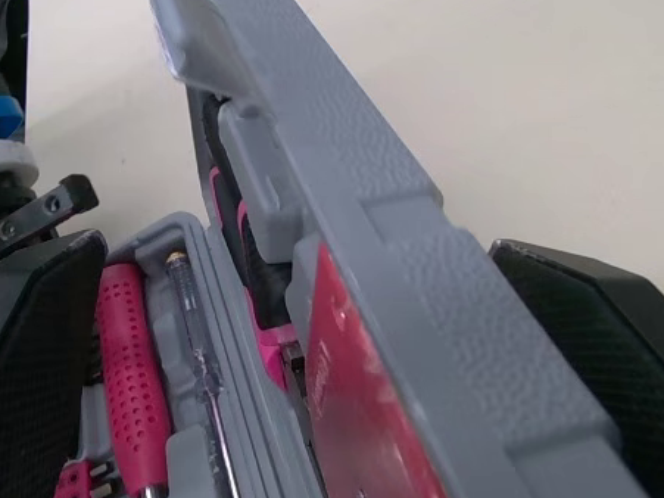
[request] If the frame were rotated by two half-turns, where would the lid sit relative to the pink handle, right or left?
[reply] right
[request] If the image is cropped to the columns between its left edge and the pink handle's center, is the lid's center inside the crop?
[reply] no
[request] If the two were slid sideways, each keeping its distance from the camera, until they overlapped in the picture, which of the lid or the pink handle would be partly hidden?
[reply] the pink handle
